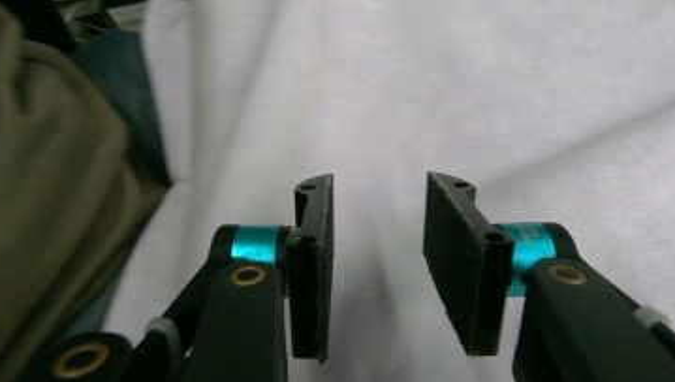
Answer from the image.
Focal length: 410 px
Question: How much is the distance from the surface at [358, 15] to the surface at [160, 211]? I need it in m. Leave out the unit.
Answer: 0.174

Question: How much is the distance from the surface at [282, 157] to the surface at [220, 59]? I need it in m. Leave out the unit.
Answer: 0.060

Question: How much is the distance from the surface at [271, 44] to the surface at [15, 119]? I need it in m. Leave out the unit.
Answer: 0.148

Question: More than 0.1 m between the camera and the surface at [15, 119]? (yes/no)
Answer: Yes.

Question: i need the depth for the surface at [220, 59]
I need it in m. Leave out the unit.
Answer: 0.190

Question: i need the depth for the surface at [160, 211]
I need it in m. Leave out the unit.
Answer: 0.267

